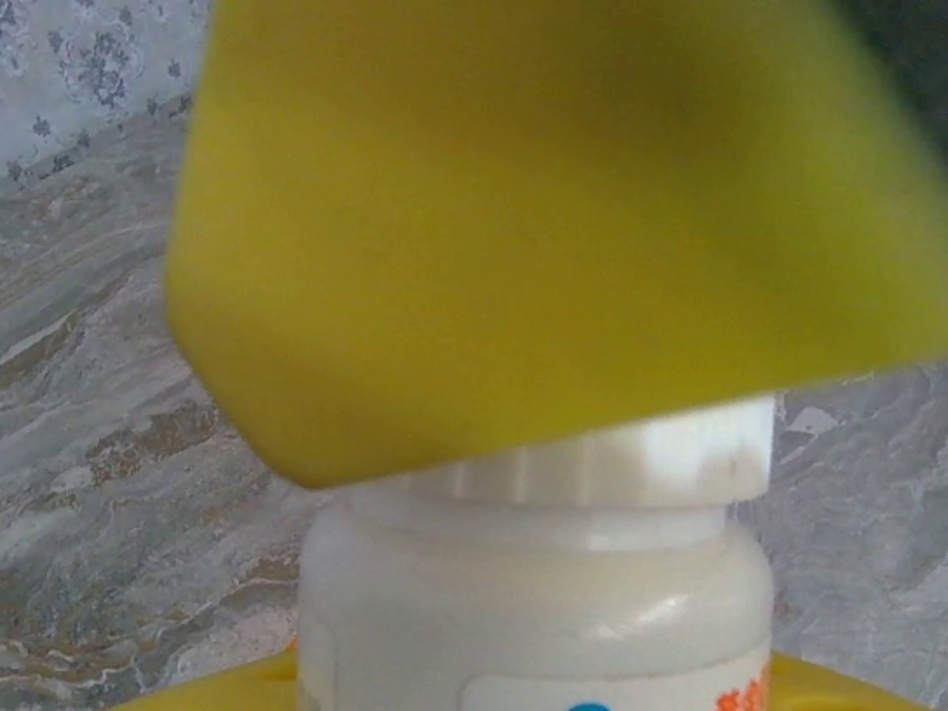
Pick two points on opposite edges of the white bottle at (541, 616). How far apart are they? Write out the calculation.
Real size ≈ 4.1 cm
Edge pixels: (302, 616), (771, 616)
Size in the image = 771 - 302 = 469 px
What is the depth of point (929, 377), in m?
0.466
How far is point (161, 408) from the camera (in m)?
0.345
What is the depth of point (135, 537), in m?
0.301
